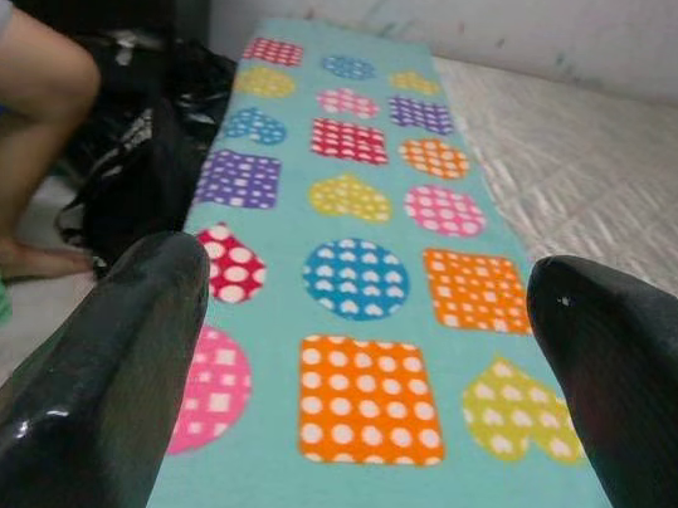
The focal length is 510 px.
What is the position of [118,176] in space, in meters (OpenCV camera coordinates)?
(-0.419, -0.147, 0.974)

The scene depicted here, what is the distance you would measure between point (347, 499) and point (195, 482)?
0.407 ft

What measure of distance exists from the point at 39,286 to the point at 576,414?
3.810 ft

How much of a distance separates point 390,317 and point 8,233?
0.744m

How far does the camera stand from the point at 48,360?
61 mm

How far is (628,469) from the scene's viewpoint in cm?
7.2

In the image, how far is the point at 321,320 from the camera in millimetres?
577

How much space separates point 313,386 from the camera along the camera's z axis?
50.8cm

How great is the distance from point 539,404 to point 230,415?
318 millimetres

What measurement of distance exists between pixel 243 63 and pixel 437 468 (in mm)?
883

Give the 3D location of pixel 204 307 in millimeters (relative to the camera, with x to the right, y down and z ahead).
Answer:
(-27, 11, 103)

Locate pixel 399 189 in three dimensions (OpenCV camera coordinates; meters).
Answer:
(0.096, -0.103, 0.818)

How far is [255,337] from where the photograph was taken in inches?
21.20

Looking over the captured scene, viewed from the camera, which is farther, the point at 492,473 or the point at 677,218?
the point at 677,218

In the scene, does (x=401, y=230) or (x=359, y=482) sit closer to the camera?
(x=359, y=482)

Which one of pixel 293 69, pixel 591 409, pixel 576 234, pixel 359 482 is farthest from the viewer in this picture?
pixel 293 69

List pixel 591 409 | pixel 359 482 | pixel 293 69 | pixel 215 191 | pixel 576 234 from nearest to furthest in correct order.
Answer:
pixel 591 409
pixel 359 482
pixel 215 191
pixel 576 234
pixel 293 69

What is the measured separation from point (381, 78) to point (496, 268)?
622 millimetres

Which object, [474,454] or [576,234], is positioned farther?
[576,234]

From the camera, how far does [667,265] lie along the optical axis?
81.4 cm

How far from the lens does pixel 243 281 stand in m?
0.598

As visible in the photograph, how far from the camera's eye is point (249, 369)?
0.508 m

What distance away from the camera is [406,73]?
4.004 feet
